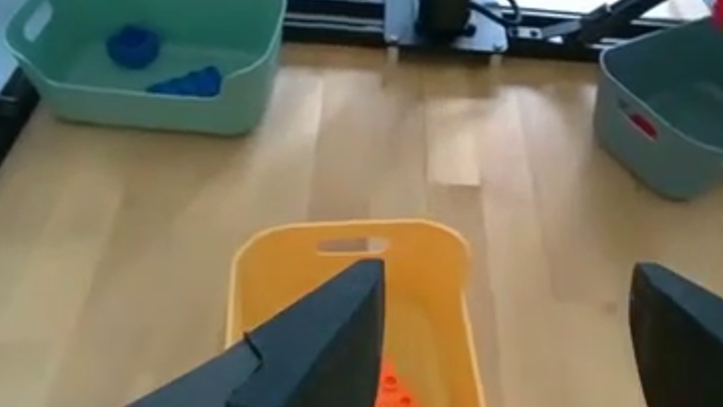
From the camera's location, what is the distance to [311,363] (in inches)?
2.81

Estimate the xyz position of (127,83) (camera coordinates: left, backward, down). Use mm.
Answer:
(212, -631, -111)

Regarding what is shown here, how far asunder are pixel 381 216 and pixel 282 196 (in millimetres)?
82

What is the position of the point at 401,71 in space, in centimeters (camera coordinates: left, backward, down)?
(-4.4, -67.7, -13.8)

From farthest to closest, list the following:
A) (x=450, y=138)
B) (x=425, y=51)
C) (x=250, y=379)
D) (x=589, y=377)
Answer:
(x=425, y=51), (x=450, y=138), (x=589, y=377), (x=250, y=379)

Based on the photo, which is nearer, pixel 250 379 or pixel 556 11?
pixel 250 379

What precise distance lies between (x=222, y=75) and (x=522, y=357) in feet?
1.261

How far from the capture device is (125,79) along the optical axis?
63.3 cm

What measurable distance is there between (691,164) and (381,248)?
0.281 metres

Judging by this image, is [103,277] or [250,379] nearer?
[250,379]

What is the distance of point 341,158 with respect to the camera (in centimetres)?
58.4

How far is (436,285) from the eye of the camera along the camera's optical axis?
1.470 feet

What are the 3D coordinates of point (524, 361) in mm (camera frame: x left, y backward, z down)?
(-115, -451, 111)

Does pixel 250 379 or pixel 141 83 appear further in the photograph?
pixel 141 83

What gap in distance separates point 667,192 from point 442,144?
0.209 m

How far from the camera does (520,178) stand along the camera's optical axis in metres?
0.575

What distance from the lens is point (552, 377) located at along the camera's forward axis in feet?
1.451

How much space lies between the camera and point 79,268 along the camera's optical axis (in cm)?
49.3

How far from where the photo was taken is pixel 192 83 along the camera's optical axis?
609mm

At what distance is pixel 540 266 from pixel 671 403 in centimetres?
43.4

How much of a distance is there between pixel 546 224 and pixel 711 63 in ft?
1.004

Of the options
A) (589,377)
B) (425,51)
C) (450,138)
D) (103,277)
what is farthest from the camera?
(425,51)

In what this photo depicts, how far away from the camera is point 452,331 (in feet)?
1.405
